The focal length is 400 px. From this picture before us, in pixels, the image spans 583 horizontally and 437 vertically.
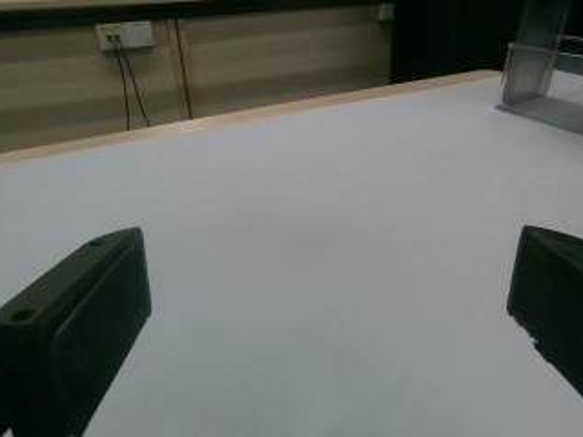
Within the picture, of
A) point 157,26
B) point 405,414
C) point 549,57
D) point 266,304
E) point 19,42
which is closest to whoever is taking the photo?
point 405,414

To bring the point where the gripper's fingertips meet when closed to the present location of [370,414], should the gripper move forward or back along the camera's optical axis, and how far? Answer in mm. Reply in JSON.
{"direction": "forward", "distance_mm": 50}

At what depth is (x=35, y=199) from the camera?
1.034 feet

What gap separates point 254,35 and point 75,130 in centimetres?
74.1

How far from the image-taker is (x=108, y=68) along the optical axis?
1.313m

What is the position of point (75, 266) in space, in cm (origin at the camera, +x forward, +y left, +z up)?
(7.4, 4.1, -0.9)

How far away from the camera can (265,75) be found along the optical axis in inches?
63.80

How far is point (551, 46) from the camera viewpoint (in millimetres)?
462

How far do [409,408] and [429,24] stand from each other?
151.2cm

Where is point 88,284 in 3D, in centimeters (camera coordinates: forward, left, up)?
(7.0, 3.6, -1.2)

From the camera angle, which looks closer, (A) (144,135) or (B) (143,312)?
(B) (143,312)

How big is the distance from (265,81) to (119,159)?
1.359 m

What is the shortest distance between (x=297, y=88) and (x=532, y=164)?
147.5 cm

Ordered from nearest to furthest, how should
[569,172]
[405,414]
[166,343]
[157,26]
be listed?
[405,414] → [166,343] → [569,172] → [157,26]

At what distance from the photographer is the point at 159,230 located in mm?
276

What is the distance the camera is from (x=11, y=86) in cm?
120.7

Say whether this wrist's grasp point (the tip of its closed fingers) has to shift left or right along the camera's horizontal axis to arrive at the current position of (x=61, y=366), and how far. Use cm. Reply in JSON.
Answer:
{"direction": "left", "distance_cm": 4.5}

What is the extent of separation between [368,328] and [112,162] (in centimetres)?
28.7

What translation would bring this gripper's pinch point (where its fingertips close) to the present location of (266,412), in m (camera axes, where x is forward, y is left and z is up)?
(0.051, 0.019, -0.074)

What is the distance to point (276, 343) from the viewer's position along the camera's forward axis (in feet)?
0.638

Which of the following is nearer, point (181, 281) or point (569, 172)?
point (181, 281)

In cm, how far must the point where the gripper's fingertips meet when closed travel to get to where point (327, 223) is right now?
16.9

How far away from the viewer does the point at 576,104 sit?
404mm

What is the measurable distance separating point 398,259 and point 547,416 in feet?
0.355

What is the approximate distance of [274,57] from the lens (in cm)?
160.0

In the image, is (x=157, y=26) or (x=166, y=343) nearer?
(x=166, y=343)

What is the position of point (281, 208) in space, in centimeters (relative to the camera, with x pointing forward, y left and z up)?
(29.8, 0.8, 0.8)
